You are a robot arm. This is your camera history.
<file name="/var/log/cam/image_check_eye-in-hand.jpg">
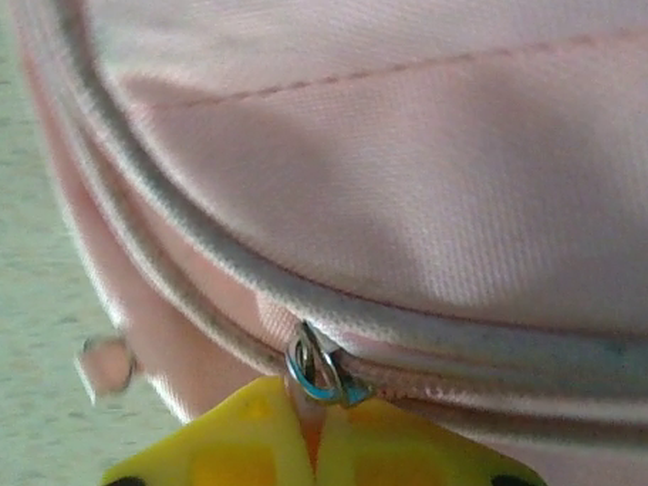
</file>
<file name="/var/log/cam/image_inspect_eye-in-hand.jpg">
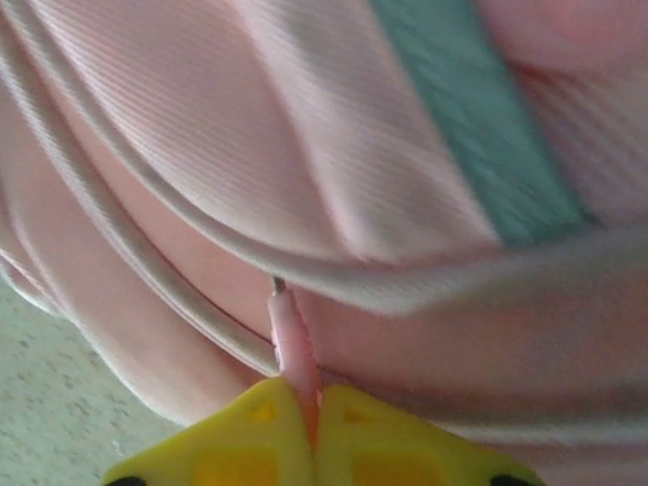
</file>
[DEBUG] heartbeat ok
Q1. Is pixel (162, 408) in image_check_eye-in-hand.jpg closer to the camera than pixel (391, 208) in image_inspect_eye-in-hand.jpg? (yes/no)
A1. no

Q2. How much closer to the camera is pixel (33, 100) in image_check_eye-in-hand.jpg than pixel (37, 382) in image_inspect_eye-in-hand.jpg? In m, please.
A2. 0.040 m

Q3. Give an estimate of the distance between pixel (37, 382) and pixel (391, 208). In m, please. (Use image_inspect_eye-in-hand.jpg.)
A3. 0.214 m

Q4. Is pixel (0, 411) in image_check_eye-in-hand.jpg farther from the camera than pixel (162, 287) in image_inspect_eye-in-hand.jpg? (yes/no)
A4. yes

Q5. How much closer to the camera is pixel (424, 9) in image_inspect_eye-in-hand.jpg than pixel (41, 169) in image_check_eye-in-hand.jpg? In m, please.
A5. 0.139 m

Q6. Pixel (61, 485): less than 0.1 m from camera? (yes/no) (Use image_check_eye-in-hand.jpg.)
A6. no

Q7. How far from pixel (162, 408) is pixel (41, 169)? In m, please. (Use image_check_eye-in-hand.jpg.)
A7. 0.099 m

